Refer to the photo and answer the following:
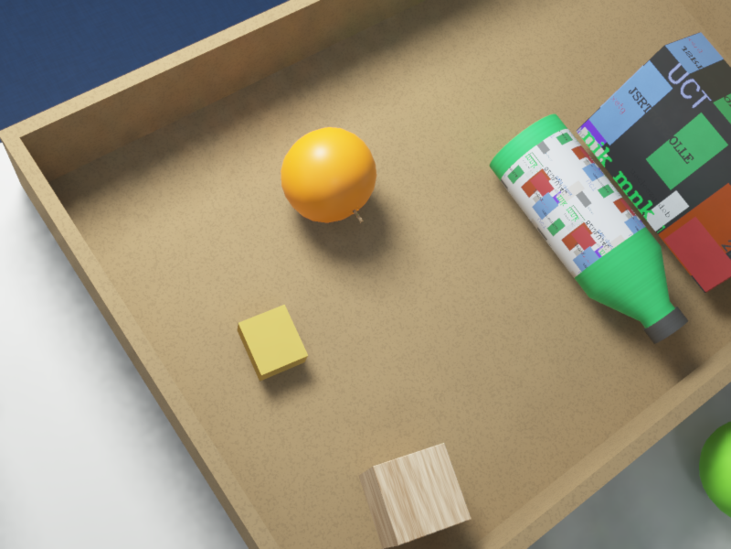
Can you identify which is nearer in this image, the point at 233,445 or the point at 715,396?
the point at 233,445

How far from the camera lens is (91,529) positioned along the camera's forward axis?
0.530 metres

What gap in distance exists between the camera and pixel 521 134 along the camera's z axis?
0.620 meters

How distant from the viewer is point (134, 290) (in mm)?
585

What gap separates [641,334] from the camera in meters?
0.649

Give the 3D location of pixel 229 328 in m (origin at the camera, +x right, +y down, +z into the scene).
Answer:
(-0.096, 0.039, 0.589)

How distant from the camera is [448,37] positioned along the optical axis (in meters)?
0.712

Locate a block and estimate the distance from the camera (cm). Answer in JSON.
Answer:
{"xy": [271, 342], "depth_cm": 57.2}

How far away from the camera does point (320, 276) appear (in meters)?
0.615

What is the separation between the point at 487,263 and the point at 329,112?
17.4 centimetres

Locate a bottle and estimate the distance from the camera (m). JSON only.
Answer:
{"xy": [587, 224], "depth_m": 0.605}

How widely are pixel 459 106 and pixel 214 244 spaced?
237 millimetres

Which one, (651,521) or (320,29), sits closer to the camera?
(651,521)

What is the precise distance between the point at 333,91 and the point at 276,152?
74 millimetres

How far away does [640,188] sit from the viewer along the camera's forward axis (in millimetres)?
656

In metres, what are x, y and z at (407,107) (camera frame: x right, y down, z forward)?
(0.035, -0.137, 0.680)

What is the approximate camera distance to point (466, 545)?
568mm

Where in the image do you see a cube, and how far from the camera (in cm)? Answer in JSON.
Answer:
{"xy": [414, 496], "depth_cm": 52.3}

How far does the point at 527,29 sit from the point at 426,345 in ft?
1.014

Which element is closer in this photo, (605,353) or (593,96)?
(605,353)
